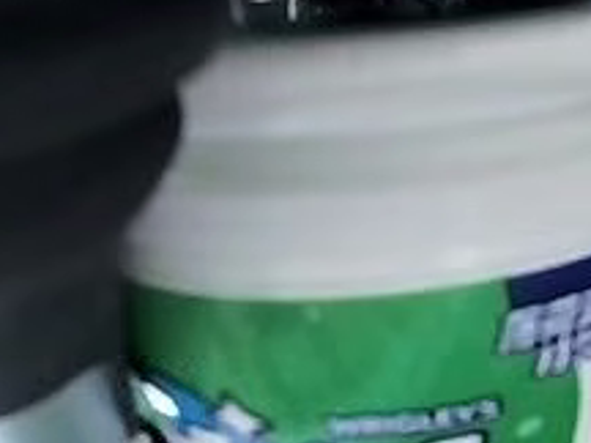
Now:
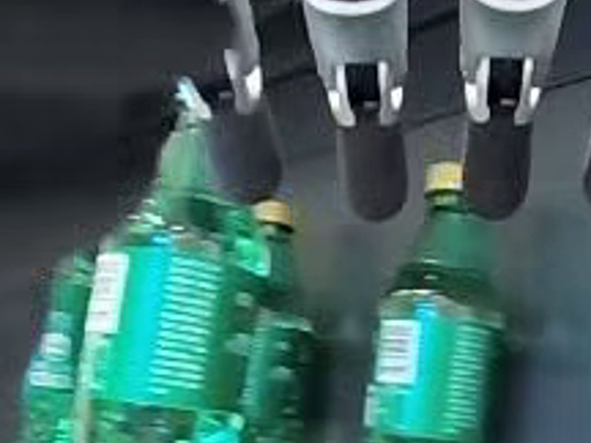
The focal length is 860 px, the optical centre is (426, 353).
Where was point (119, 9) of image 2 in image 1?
on the gripper
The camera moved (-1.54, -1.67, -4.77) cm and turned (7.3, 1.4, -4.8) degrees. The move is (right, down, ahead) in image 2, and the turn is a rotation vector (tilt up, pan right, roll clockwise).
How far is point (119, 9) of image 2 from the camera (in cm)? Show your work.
Match in image 1: it moves with the camera, so can't triangulate
Estimated depth ≈ 5.7 cm
